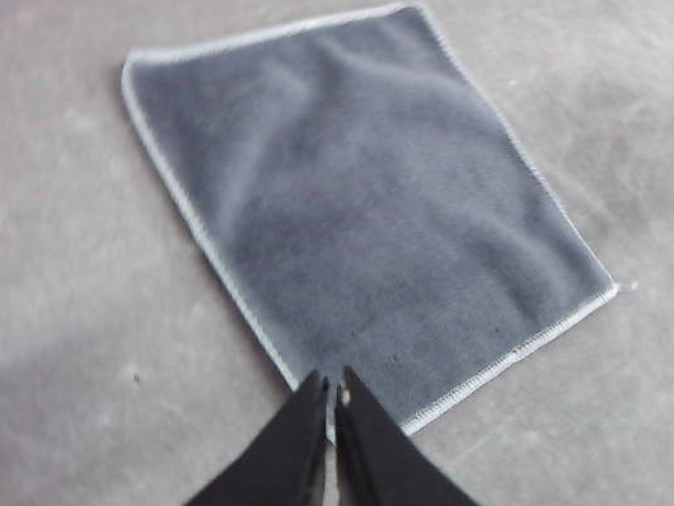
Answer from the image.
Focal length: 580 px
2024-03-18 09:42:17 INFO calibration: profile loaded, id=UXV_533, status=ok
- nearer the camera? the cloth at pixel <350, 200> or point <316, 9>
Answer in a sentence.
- In this photo, of the cloth at pixel <350, 200> and point <316, 9>, the one closer to the camera is the cloth at pixel <350, 200>.
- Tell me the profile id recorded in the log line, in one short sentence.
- The profile id is UXV_533.
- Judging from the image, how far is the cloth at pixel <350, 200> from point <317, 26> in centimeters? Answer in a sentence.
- The distance separating the cloth at pixel <350, 200> and point <317, 26> is roughly 13.6 cm.
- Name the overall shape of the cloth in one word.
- Rectangle
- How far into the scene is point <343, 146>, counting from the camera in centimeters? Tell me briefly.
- The camera sees point <343, 146> at a depth of 35.3 cm.
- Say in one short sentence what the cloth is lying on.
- The cloth is lying on a flat grey surface.
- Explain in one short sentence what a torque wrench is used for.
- A torque wrench is used to tighten bolts or nuts to a specific torque.
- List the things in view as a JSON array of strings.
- ["cloth", "gripper", "surface"]
